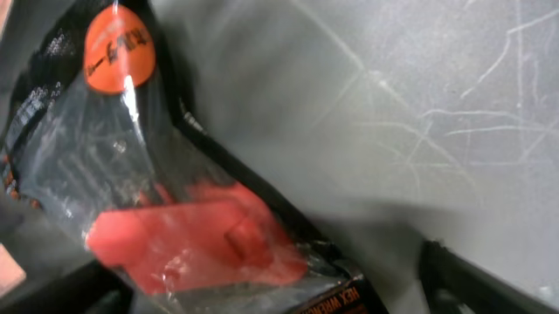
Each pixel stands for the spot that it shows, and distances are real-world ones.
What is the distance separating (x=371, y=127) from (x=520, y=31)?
0.044 metres

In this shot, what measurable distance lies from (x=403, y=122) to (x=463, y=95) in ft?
0.057

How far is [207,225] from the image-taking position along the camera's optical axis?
0.077 m

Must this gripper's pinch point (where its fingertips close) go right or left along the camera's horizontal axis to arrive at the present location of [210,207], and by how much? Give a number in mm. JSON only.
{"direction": "left", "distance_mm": 18}

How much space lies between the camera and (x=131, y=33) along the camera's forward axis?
6.7cm

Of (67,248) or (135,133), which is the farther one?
(67,248)

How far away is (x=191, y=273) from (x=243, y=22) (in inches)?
2.84

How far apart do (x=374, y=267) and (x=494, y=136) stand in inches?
2.28

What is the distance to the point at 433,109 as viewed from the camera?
8.2cm

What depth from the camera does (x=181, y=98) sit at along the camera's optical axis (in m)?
0.090

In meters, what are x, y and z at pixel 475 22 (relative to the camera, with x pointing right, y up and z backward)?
(0.051, 0.036, -0.073)

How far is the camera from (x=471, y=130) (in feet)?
0.270

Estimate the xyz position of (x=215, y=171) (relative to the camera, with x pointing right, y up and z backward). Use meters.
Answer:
(-0.019, -0.004, -0.084)

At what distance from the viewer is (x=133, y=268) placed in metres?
0.074

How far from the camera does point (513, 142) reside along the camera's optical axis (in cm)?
8.2

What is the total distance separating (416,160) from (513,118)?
0.092 feet

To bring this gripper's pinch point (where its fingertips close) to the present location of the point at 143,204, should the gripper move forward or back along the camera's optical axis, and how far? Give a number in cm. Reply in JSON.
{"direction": "back", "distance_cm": 2.4}

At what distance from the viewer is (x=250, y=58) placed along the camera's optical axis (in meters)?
0.084

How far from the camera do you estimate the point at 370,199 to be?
0.308ft

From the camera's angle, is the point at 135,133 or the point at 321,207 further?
the point at 321,207

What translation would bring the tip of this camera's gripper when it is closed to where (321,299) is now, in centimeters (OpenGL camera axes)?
(1.6, -1.7, -0.5)

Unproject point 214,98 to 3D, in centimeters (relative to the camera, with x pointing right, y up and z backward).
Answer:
(-2.1, 1.9, -9.0)

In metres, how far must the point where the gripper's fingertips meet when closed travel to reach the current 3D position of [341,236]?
0.024

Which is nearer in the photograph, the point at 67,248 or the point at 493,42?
the point at 493,42
